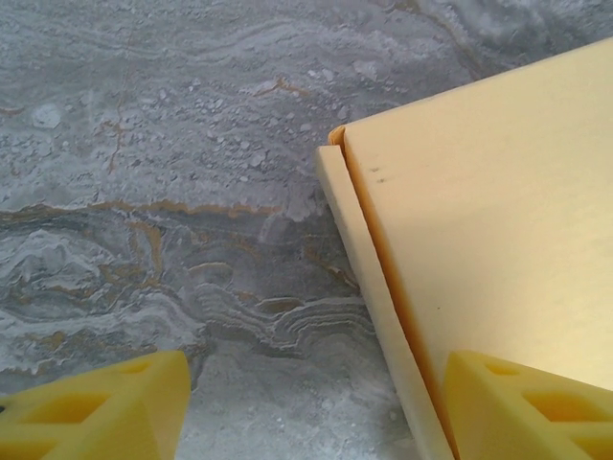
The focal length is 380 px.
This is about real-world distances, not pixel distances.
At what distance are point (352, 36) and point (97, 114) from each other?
10.6 cm

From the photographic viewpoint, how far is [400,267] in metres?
0.106

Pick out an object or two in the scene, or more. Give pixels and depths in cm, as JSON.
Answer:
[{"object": "marble table", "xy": [144, 192], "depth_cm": 14.2}, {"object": "paper box", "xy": [498, 210], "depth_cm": 10.7}]

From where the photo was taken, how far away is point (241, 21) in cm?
15.2

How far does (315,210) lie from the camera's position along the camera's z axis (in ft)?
0.471

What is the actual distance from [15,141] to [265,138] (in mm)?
95

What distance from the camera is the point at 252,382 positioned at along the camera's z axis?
0.442 feet

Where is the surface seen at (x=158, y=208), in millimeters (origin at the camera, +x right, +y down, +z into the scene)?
(-57, -8, 141)

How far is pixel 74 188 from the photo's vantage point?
0.461 ft

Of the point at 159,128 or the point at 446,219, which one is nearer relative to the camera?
the point at 446,219

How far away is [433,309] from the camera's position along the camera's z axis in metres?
0.103

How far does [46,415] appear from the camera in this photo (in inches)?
2.58

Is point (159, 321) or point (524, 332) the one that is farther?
point (159, 321)

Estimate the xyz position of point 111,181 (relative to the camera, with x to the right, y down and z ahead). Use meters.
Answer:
(-0.076, -0.019, 0.141)

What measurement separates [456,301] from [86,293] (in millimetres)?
126

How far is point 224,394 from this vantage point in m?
0.134

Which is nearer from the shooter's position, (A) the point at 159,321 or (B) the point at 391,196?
(B) the point at 391,196

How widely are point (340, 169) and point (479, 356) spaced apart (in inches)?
2.48
